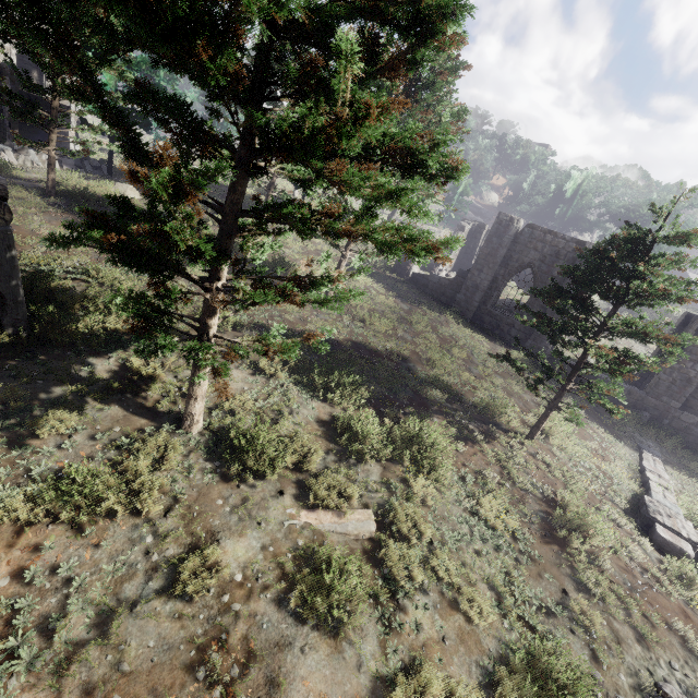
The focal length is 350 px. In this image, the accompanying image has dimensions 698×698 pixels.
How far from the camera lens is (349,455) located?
27.3 ft

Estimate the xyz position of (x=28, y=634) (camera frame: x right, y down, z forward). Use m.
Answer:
(-3.79, 3.38, 4.14)

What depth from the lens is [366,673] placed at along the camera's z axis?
16.1 ft

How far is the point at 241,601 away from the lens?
507cm

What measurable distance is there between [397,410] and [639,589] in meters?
6.94

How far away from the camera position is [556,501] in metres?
9.79

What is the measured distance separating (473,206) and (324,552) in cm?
7735

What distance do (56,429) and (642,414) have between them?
73.4ft

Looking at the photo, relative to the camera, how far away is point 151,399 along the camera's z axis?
792 centimetres

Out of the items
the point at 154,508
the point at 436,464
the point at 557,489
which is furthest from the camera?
the point at 557,489

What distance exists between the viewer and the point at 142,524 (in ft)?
18.4

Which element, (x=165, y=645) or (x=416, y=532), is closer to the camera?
(x=165, y=645)

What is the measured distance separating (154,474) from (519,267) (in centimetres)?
2003

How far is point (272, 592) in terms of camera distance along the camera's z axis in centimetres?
530

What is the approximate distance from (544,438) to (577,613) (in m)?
6.44

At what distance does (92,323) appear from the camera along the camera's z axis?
9109mm

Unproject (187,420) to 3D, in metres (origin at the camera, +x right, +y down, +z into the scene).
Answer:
(-3.37, 1.49, 7.27)

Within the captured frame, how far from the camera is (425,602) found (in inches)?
234

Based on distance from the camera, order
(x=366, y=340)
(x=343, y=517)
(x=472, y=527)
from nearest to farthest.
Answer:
1. (x=343, y=517)
2. (x=472, y=527)
3. (x=366, y=340)

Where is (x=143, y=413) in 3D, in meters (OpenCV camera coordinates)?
(-4.43, 1.40, 7.52)

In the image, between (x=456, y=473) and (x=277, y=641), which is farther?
(x=456, y=473)

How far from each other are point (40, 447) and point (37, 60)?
16.0 meters
